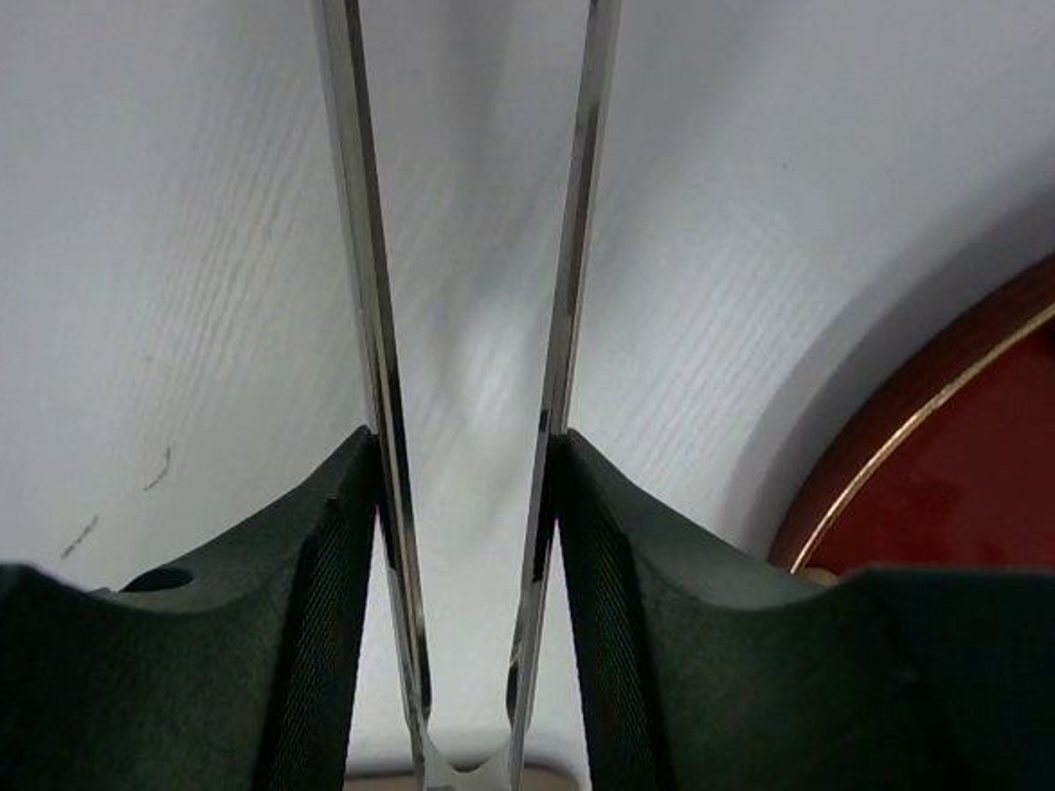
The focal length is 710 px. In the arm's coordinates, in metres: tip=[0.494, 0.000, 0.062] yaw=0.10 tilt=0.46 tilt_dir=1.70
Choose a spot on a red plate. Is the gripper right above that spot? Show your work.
Red plate: at (967, 449)
Where the gripper would land: (470, 363)
Error right in the image: about 0.137 m
Error up in the image: about -0.023 m
Image right, in the arm's axes = (cos(yaw), sin(yaw)) = (cos(0.10), sin(0.10)) = (0.995, 0.100)
Image up, in the arm's axes = (-sin(yaw), cos(yaw)) = (-0.100, 0.995)
Move = error right * image right + error up * image up = 0.137 * (0.995, 0.100) + (-0.023) * (-0.100, 0.995) = (0.139, -0.009) m
New position = tip + move = (0.494, 0.000) + (0.139, -0.009) = (0.633, -0.009) m
Distance to move = sqrt(0.139^2 + (-0.009)^2) = 0.139 m
Lined up (within 0.02 m)? 0.139 >= 0.02, so no
